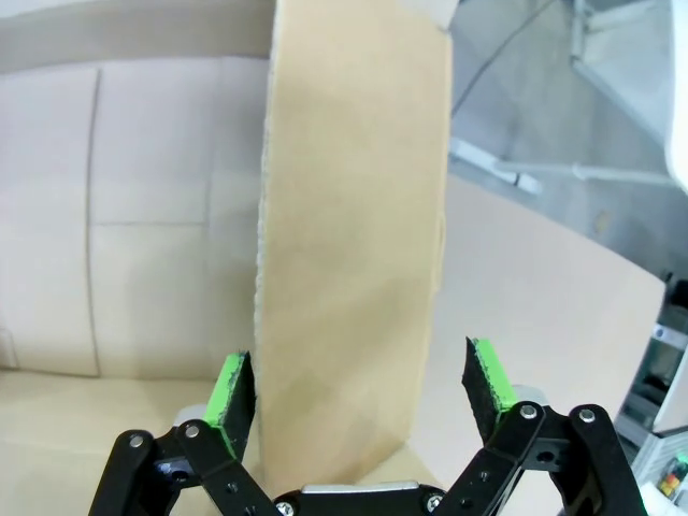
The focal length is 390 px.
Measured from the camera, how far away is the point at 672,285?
182.4cm

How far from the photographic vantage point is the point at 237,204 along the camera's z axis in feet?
0.881

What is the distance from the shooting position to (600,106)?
141.0 cm

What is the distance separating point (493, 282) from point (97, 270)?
1.109 ft

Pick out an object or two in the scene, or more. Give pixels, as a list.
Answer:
- upright cardboard panel [355, 214]

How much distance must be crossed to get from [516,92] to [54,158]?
148.1 cm

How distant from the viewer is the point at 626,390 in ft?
1.539

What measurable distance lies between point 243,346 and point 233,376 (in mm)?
170

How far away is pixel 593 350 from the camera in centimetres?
41.9

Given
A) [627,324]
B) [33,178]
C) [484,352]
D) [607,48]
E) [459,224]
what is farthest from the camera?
[607,48]

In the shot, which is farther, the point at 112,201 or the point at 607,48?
the point at 607,48

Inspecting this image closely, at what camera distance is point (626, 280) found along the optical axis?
16.46 inches

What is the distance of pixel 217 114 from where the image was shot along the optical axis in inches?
9.90

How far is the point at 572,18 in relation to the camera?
1278mm

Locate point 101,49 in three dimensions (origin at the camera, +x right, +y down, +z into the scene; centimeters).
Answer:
(-16.8, -15.0, 20.3)

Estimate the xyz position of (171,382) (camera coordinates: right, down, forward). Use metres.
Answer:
(-0.135, 0.090, 0.276)

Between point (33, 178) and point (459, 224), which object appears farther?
point (459, 224)

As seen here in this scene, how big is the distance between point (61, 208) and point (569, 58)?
5.931 feet
